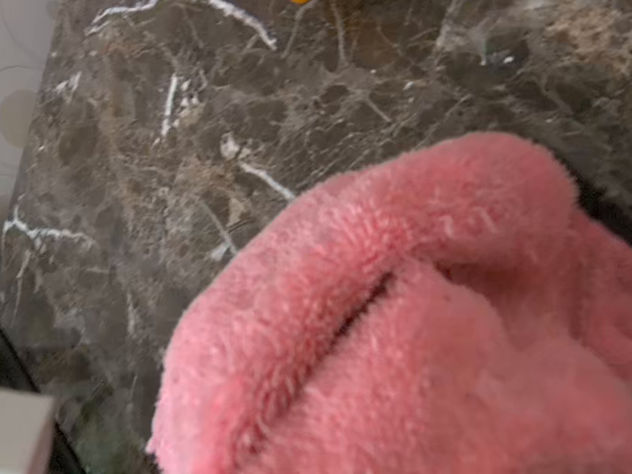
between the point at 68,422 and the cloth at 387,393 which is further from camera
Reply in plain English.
Out of the point at 68,422 and the cloth at 387,393, the one further from the camera is the point at 68,422.
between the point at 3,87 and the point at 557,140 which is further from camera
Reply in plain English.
Out of the point at 3,87 and the point at 557,140, the one further from the camera is the point at 3,87.
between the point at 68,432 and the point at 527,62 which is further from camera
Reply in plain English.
Out of the point at 68,432 and the point at 527,62, the one further from the camera is the point at 68,432.
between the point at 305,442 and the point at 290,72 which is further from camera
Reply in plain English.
Out of the point at 305,442 and the point at 290,72, the one further from the camera is the point at 290,72.
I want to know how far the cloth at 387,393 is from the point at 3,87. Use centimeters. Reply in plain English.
The actual distance between the cloth at 387,393 and the point at 3,87 is close to 56.2 cm.
